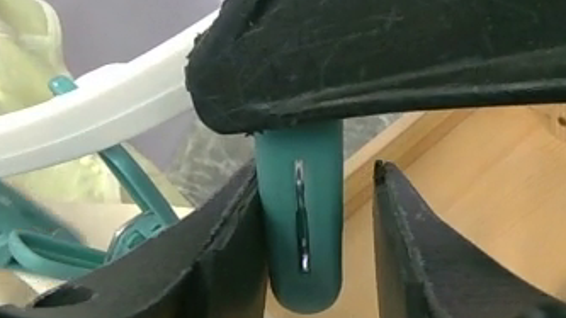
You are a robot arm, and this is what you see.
- TCP lateral offset to the teal clothespin at 301,245: Left 0.1 inches
